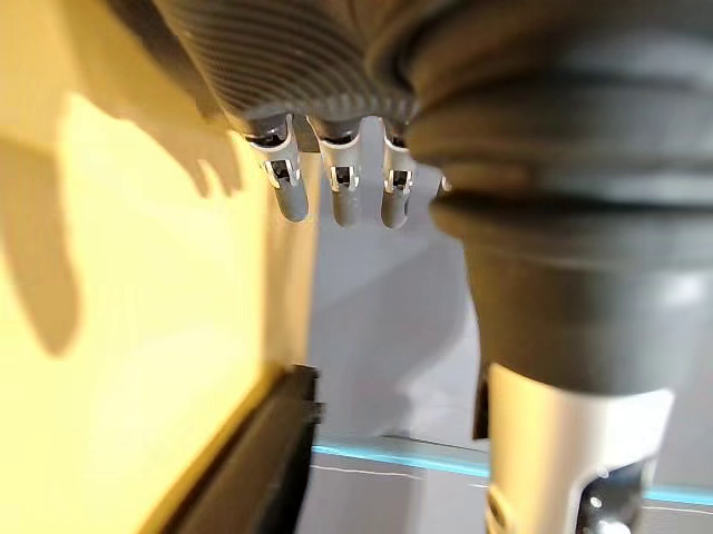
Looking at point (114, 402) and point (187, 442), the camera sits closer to point (114, 402).
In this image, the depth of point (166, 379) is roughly 11.7 centimetres.
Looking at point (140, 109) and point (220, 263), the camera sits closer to point (140, 109).
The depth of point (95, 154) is 8.2 centimetres.
